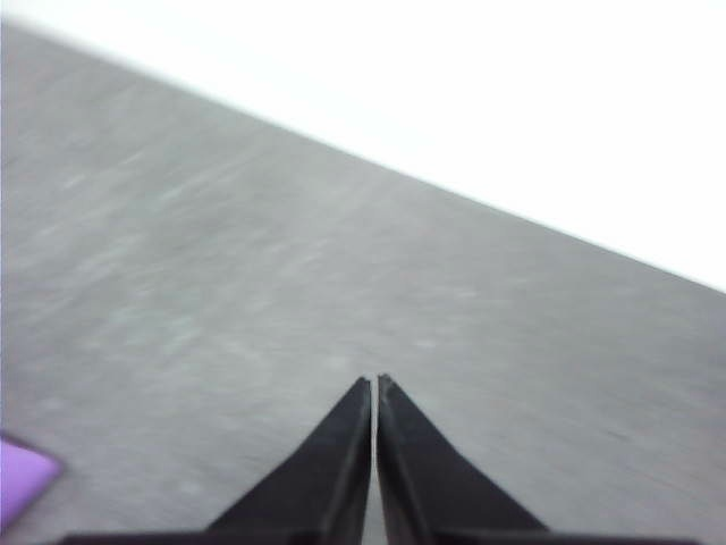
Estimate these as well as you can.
Could you work out the distance between the surface at column 262, row 328 and the surface at column 577, row 61? Reply in plain English.
From the surface at column 262, row 328 to the surface at column 577, row 61 it is 434mm.
For this image, determine the depth of the surface at column 262, row 328. Reply in plain English.
The surface at column 262, row 328 has a depth from the camera of 467mm.
how far apart the surface at column 11, row 266 and the surface at column 613, row 259
Reply in plain English.
The straight-line distance between the surface at column 11, row 266 and the surface at column 613, row 259 is 658mm.
From this vantage point, how far off is the surface at column 598, row 459? Reply in plain English.
From the lens, the surface at column 598, row 459 is about 434mm away.
Checking: how far is the surface at column 155, row 494 from the surface at column 673, row 99? Reply in plain English.
From the surface at column 155, row 494 to the surface at column 673, row 99 it is 602mm.
Now determine: the surface at column 613, row 259 or the surface at column 577, row 61, which is farther from the camera? Reply in plain English.
Between the surface at column 613, row 259 and the surface at column 577, row 61, the more distant from the lens is the surface at column 613, row 259.
How far back from the lens is the surface at column 11, row 266? Reply in plain English.
Seen from the camera, the surface at column 11, row 266 lies at a depth of 465mm.
